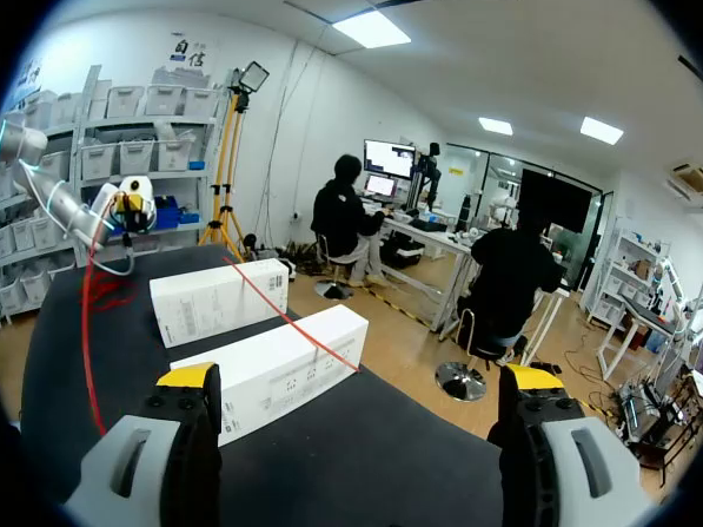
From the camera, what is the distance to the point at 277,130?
7.850ft

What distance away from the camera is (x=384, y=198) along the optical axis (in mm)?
2564

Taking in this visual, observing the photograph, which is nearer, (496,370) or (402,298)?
(496,370)

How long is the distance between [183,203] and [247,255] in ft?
2.790

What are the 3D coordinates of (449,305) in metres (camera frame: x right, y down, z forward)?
(0.789, 0.346, 1.884)

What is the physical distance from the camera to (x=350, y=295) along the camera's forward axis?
7.528ft

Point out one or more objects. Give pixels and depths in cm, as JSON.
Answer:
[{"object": "boxes", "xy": [272, 373], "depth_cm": 24.9}]

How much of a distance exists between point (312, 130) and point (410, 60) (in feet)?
5.048

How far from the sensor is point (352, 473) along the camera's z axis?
8.89 inches

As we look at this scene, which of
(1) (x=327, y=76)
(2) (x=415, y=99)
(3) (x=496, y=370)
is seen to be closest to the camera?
(3) (x=496, y=370)

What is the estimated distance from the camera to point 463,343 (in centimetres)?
119.9

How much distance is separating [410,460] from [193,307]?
412 millimetres

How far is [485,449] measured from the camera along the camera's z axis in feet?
0.840

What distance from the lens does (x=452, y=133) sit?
5155 mm

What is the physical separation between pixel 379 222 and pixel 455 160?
4.566 m

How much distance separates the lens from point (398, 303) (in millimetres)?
2300

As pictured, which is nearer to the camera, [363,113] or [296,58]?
[296,58]

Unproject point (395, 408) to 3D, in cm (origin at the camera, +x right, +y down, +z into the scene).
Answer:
(6.6, 22.7, 33.8)
